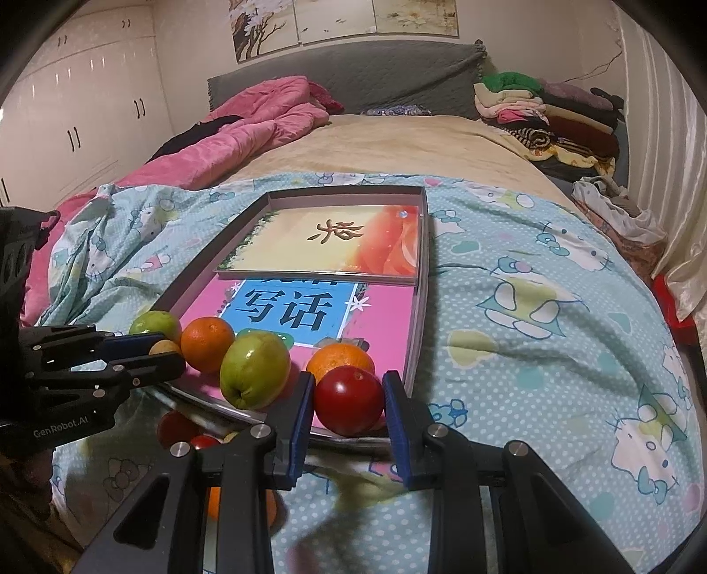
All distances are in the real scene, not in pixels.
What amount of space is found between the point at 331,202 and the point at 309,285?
0.533ft

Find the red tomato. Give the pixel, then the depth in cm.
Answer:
(348, 401), 10.6 cm

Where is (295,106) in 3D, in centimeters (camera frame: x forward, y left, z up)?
(120.7, 31.3, 116.3)

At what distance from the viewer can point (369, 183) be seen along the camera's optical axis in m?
0.403

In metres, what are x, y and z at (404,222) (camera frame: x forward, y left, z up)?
(0.282, -0.058, 0.095)

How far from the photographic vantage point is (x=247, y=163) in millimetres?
690

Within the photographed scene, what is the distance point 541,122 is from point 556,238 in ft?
4.351

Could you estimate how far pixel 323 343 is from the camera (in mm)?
188

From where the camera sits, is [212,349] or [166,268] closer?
[212,349]

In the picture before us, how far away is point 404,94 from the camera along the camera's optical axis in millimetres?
1375

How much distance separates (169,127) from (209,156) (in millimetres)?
2413

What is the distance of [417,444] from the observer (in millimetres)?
74

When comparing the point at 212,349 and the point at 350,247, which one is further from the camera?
the point at 350,247

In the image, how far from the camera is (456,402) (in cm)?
14.8

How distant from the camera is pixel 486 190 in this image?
1.169 feet

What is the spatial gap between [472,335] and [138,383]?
21.2 cm

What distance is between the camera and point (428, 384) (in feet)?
0.520

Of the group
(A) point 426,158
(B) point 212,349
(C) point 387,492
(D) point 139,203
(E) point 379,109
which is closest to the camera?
(C) point 387,492
